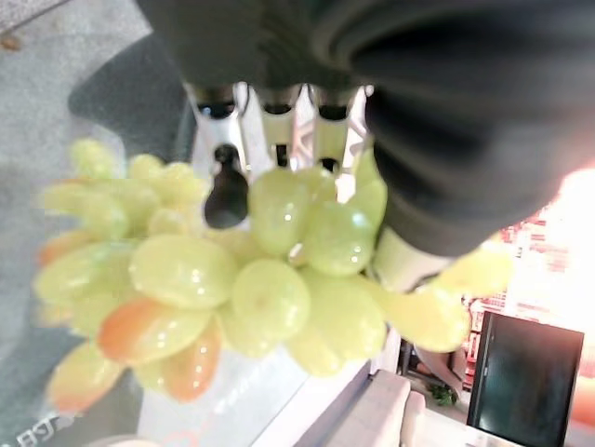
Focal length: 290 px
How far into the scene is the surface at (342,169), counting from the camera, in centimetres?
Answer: 15.9 centimetres
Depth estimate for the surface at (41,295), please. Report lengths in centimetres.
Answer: 10.3 centimetres
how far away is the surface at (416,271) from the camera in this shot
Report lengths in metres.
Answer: 0.078 metres
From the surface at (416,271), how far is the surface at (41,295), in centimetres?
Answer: 12.7 centimetres
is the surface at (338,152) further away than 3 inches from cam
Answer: yes
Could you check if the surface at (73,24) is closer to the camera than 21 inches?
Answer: yes
